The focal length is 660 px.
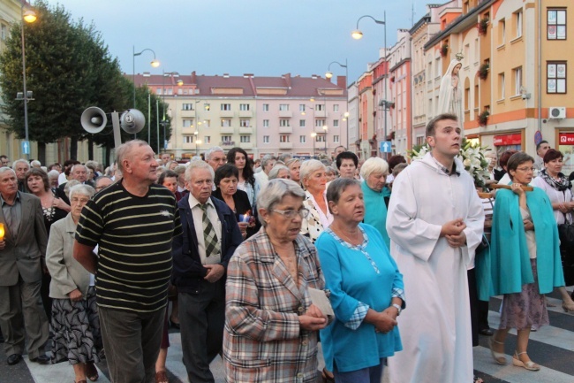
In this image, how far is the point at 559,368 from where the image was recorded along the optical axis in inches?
260

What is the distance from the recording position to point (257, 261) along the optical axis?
3699 mm

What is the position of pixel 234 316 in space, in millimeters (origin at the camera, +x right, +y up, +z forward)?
(-288, -683, 3607)

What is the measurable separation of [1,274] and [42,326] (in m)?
0.74

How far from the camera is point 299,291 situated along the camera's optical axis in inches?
148

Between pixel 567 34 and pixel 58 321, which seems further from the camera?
pixel 567 34

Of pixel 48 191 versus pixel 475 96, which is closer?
pixel 48 191

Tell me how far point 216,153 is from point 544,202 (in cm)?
425

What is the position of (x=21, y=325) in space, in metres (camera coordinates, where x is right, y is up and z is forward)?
(-3.01, -1.52, 7.47)

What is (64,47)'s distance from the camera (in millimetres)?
38031

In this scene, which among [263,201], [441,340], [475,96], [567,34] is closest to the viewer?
[263,201]

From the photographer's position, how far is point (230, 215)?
5.94 m

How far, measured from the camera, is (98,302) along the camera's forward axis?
4766 mm

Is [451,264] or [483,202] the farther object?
[483,202]

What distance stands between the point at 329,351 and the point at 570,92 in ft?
97.3

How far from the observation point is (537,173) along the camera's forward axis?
10234mm

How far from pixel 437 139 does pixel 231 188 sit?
7.87 feet

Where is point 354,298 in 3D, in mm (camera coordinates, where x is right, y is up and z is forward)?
(435, -688, 4238)

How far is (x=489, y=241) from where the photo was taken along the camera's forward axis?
23.0 ft

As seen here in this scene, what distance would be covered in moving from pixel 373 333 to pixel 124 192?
202cm

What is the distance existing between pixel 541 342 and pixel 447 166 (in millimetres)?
3364

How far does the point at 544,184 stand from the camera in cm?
927

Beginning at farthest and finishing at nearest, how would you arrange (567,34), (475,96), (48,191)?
(475,96), (567,34), (48,191)
